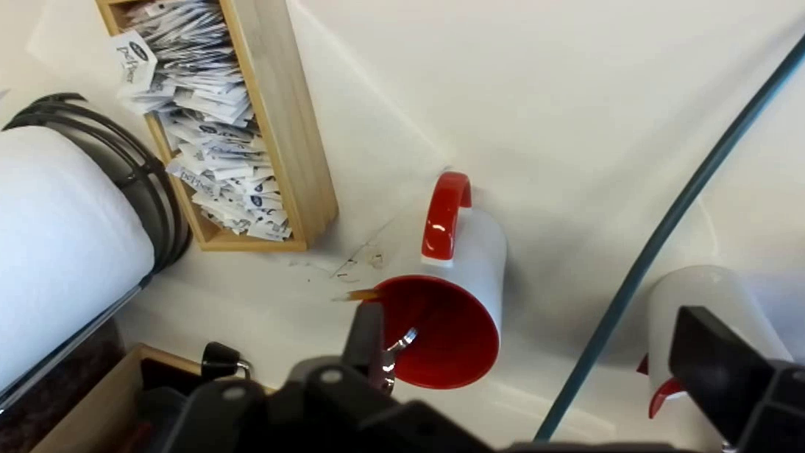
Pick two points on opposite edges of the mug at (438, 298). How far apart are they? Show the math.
Real span ≈ 13.7 cm
Opposite edges: (432, 388), (448, 171)
Apparent span = sqrt((448 - 432)^2 + (388 - 171)^2) = 218 px
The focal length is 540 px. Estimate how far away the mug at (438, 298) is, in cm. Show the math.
Distance from the camera = focal length * real span / apparent span = 540 * 13.7 / 218 = 33.9 cm
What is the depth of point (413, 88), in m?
0.362
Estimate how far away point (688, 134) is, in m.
0.335
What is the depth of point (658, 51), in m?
0.315
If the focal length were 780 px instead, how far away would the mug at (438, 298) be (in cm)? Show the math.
Distance from the camera = focal length * real span / apparent span = 780 * 13.7 / 218 = 49.0 cm
